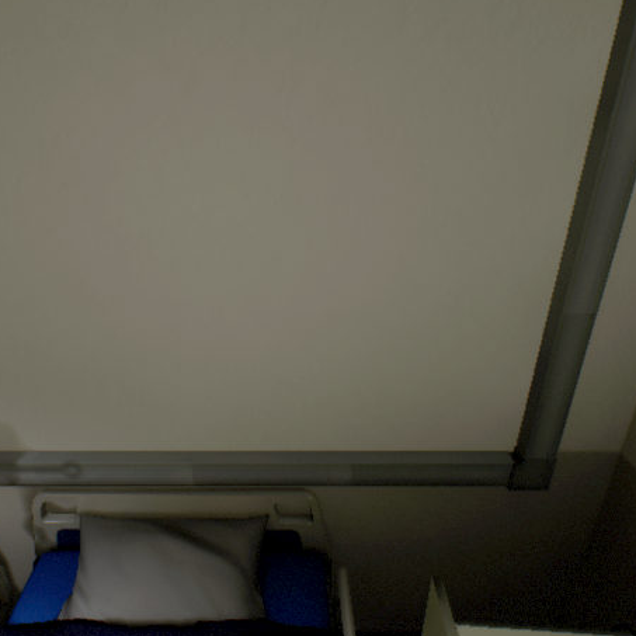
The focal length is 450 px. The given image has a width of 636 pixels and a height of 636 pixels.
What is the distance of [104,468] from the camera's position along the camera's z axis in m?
1.41

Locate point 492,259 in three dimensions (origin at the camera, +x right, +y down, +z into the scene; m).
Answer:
(0.45, -0.16, 1.23)

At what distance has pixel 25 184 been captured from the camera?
1031 millimetres

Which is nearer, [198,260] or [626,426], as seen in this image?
[198,260]

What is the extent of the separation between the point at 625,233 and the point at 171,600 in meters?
1.57

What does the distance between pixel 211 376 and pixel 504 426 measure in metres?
0.92

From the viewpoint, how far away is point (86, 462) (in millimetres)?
1398

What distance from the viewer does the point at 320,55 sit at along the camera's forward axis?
3.16 ft

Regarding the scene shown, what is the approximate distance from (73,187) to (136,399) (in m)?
0.66

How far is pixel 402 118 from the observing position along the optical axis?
104 cm

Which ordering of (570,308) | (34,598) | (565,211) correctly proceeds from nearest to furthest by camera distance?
(565,211) < (570,308) < (34,598)

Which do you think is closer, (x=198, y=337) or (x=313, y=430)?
(x=198, y=337)

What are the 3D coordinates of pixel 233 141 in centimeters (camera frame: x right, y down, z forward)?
(-21, -43, 103)

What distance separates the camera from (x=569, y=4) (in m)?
0.97

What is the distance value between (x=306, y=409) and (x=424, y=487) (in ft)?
1.67

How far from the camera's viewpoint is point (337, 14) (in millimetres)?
929

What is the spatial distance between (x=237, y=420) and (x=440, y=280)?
737 mm

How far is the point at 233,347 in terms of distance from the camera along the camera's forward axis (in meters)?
1.30

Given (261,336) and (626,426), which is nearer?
(261,336)

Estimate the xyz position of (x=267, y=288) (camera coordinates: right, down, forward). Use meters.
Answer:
(-0.14, -0.09, 1.22)

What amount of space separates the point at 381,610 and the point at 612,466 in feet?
3.27

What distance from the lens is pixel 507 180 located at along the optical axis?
114cm

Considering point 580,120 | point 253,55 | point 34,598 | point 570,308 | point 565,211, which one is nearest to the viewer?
point 253,55
